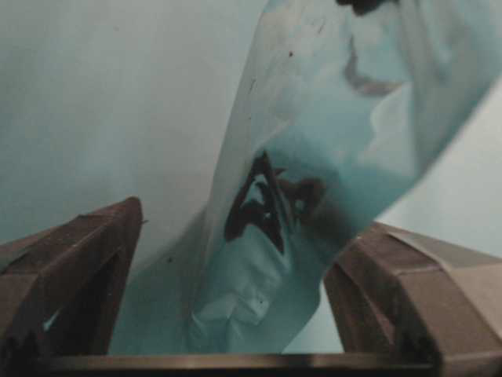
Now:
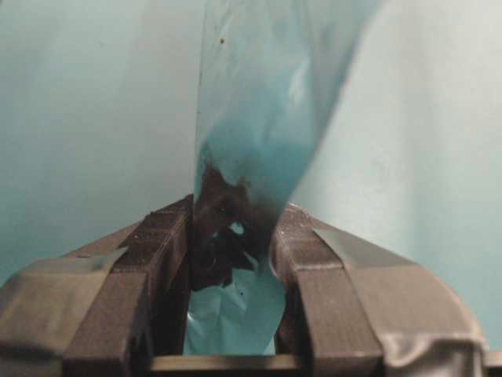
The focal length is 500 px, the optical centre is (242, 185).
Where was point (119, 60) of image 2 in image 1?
[156, 65]
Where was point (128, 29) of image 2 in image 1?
[166, 37]
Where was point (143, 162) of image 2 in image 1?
[173, 166]
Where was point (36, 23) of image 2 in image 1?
[78, 19]
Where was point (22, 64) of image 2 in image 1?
[62, 57]
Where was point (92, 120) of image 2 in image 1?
[126, 119]
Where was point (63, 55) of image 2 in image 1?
[103, 53]
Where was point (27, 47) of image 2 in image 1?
[69, 41]
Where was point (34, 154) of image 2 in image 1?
[68, 144]
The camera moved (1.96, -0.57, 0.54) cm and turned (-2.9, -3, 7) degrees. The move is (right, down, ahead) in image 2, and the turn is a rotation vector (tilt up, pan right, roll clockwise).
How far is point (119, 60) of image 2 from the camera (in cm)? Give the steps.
In image 1: (156, 65)
Lens distortion: small
With the camera's turn undone = (156, 65) rotated by (2.9, 3, -7) degrees = (166, 49)
Parallax in x = 166 - 119 = 47 px
Pixels from centre = 166 - 242 = -76 px
Depth = (focal length · move right - pixels from centre · move ahead) / parallax = (500 · 1.96 - (-76) · 0.54) / 47 = (980 - (-41.04)) / 47 = 1021.04 / 47 = 21.7 cm
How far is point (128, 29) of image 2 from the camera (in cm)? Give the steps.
In image 1: (166, 37)
Lens distortion: small
With the camera's turn undone = (166, 37) rotated by (2.9, 3, -7) degrees = (172, 19)
Parallax in x = 172 - 128 = 44 px
Pixels from centre = 172 - 242 = -70 px
Depth = (focal length · move right - pixels from centre · move ahead) / parallax = (500 · 1.96 - (-70) · 0.54) / 44 = (980 - (-37.8)) / 44 = 1017.8 / 44 = 23.1 cm
